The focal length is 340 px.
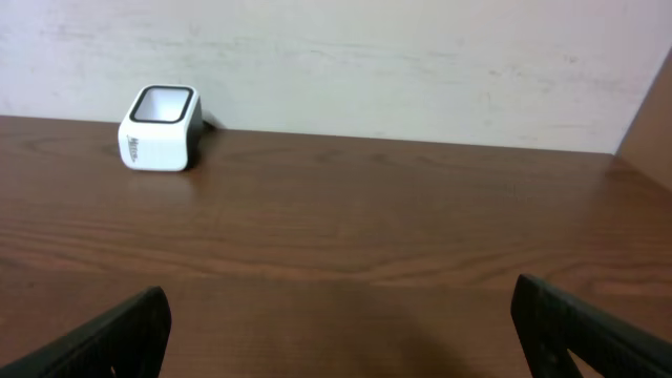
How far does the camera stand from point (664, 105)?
559 millimetres

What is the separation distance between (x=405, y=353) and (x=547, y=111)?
1.760 ft

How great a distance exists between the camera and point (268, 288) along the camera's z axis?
0.309 m

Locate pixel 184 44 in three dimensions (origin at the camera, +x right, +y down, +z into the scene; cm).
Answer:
(-23.5, -22.6, 53.6)

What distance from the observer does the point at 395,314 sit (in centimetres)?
29.3

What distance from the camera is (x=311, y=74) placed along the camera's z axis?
56.2cm

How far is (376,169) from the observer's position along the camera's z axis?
51.7 cm

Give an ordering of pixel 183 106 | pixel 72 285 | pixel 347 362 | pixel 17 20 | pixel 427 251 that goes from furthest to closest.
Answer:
pixel 17 20 > pixel 183 106 > pixel 427 251 > pixel 72 285 > pixel 347 362

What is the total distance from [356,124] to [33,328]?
494mm

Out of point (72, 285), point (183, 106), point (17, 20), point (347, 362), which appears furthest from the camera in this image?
point (17, 20)

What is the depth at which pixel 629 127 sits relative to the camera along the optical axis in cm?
61.5

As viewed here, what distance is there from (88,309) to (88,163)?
0.917 ft

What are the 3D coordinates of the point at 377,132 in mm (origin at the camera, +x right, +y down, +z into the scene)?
(81, -99, 617)

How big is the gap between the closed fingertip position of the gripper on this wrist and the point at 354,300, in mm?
220

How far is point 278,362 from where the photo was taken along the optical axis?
0.818 feet

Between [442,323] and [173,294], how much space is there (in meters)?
0.233

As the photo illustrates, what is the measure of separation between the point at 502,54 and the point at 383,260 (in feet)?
1.375

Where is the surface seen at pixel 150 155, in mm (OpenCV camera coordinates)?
(-244, -42, 454)

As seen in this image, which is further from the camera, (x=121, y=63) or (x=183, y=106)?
(x=121, y=63)

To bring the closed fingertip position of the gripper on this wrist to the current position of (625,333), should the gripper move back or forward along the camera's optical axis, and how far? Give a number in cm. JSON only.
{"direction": "back", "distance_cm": 3.3}

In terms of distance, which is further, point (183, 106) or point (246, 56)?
point (246, 56)

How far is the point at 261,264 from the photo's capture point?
334 mm

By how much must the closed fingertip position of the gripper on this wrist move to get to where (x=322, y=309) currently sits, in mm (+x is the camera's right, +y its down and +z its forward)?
(-8, 70, 199)

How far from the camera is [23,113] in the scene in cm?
59.0

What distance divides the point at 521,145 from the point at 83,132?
767 mm

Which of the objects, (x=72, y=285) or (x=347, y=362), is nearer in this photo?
(x=347, y=362)

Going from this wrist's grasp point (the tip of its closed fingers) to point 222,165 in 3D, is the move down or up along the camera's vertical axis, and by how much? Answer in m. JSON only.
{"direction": "up", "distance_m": 0.067}
